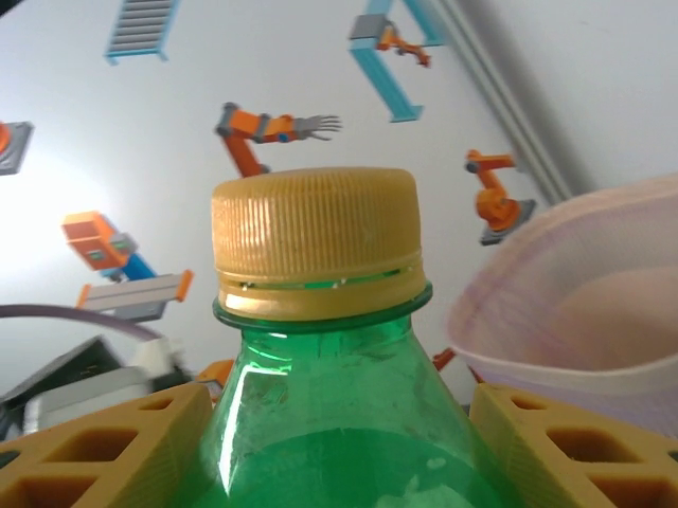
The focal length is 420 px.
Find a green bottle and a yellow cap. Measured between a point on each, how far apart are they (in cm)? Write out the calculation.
Green bottle: at (337, 415), depth: about 7.0 cm
Yellow cap: at (316, 243), depth: about 7.0 cm
Difference in the image plane: about 2.9 cm
Depth difference = 7.0 - 7.0 = 0.0 cm
Total distance = sqrt(difference in the image plane^2 + depth difference^2) = sqrt(2.9^2 + 0.0^2) = 2.9 cm
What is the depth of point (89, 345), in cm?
24.2
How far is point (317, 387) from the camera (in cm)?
7.2
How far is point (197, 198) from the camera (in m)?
0.663
